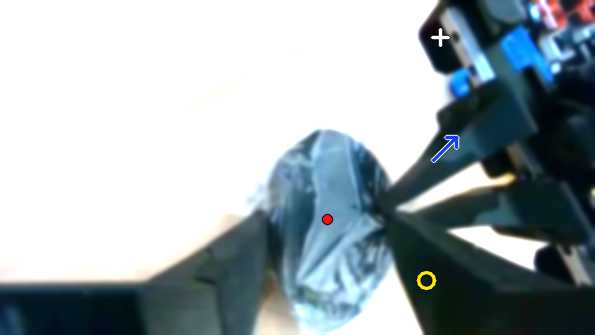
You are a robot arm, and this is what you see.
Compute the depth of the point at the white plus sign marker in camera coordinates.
Maybe 166 mm.
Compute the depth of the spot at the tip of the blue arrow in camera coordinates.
Looks like 127 mm.
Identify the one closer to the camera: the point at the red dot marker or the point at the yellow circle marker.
The point at the yellow circle marker is in front.
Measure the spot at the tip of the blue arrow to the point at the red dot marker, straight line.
About 64 mm apart.
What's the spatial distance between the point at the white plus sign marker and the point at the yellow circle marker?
Looks like 139 mm.
